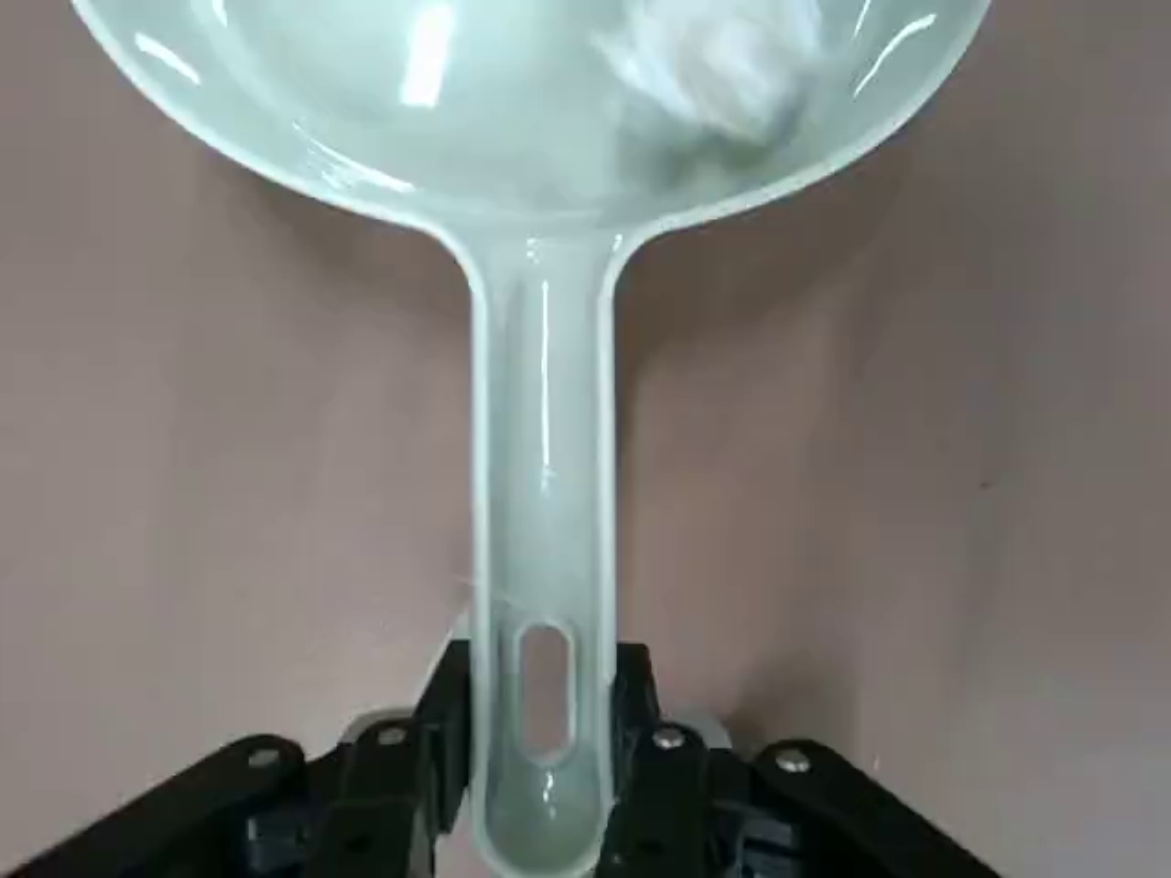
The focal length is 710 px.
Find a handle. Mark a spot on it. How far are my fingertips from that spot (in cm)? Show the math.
Where the fingertips would meet: pixel (551, 679), depth ≈ 15.6 cm
Handle: pixel (542, 291), depth ≈ 15.9 cm
Ahead = object depth − fingertip depth = 15.9 − 15.6 = 0.3 cm
Right of the fingertips ≈ -0.2 cm
Down from the fingertips ≈ -8.6 cm
Straight-line distance = √(ahead² + right² + down²) = √(0.3² + (-0.2)² + (-8.6)²) = 8.6 cm
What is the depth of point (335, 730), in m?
0.227
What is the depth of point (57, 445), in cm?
21.2
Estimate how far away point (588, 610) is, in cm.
15.0
